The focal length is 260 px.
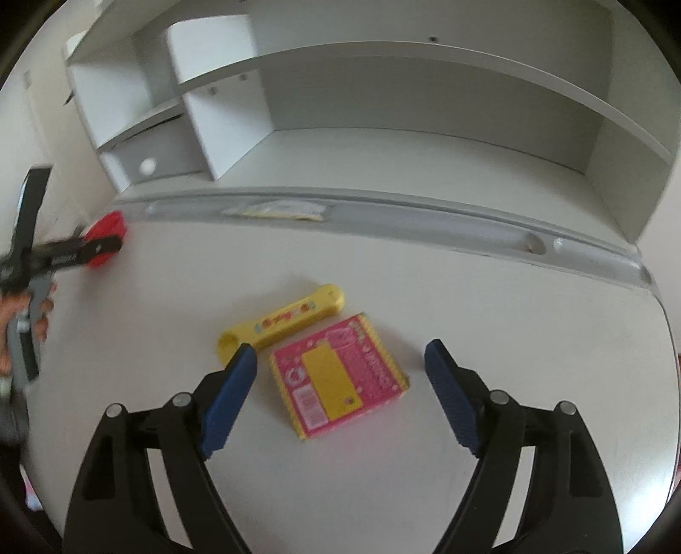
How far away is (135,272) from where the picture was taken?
0.610ft

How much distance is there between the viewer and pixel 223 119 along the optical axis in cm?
24.3

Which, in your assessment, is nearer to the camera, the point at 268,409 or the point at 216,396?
the point at 216,396

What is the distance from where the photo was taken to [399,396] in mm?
107

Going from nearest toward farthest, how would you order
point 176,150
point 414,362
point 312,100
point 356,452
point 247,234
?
1. point 356,452
2. point 414,362
3. point 247,234
4. point 176,150
5. point 312,100

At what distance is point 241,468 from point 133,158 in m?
0.44

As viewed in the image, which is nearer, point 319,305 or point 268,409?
point 268,409

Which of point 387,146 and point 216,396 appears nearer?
point 216,396

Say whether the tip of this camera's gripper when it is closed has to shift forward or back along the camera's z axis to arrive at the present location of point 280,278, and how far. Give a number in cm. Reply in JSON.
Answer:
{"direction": "forward", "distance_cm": 3.9}

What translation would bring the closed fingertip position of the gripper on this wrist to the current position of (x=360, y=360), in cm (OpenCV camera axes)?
(0.8, 0.1, -1.3)

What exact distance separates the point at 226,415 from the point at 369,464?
0.07 metres

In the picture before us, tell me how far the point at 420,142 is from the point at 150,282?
0.33 metres

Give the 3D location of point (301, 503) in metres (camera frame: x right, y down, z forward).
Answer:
(-0.018, 0.102, 0.086)

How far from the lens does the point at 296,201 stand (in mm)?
222

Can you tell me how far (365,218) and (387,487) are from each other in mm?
177

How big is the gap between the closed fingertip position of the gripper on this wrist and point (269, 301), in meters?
0.06

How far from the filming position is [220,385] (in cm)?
8.0

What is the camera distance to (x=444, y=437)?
10.0cm

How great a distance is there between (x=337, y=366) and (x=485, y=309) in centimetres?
9.5

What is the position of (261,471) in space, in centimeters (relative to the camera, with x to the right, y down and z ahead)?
(-3.7, 9.1, 9.6)

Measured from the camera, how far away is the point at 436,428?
0.10 meters

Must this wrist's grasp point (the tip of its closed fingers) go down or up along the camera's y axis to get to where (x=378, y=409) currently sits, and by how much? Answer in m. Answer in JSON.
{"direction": "down", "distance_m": 0.025}

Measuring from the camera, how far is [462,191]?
8.48 inches

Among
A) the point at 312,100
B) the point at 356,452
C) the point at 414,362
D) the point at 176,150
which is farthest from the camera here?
the point at 312,100

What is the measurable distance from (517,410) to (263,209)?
0.22 metres

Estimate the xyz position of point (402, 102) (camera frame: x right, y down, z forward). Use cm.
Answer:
(8.1, -23.0, 28.1)

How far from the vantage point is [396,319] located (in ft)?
0.47
